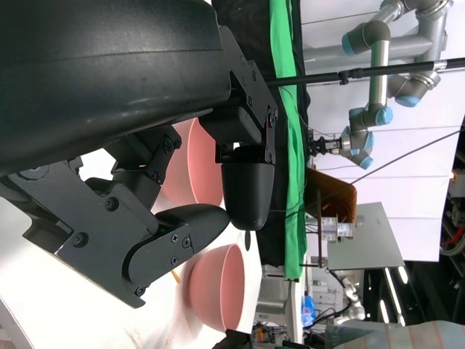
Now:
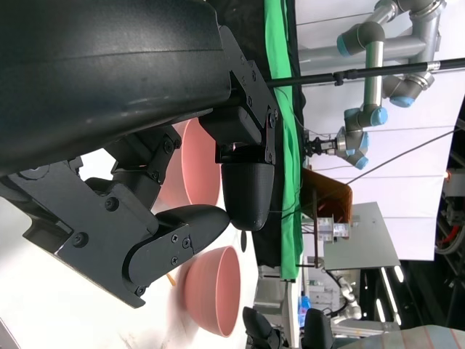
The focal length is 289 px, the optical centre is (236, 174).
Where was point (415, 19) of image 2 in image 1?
[422, 18]
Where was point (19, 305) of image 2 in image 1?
[29, 298]
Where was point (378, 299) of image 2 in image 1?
[381, 300]
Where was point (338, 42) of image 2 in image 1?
[343, 41]
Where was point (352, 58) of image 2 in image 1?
[357, 57]
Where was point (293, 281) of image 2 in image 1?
[297, 280]
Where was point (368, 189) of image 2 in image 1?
[372, 189]
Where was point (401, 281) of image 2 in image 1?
[405, 282]
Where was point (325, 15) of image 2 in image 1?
[330, 14]
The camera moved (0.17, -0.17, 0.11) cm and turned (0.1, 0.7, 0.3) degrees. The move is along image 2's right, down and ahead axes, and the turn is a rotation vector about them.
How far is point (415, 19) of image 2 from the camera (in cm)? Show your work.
Match in image 1: (422, 18)
Lens distortion: small
With the camera's turn undone = (422, 18) rotated by (-0.1, -0.7, -0.3) degrees = (416, 19)
Disparity in x = 416 − 415 = 1 px, too small to triangulate
Depth by eye ≈ 150.1 cm
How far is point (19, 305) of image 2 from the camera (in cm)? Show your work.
Match in image 1: (29, 298)
Lens distortion: small
With the camera's turn undone = (29, 298) rotated by (-0.1, -0.7, -0.3) degrees = (24, 301)
Disparity in x = 24 − 19 = 5 px, too small to triangulate
Depth by eye ≈ 17.2 cm
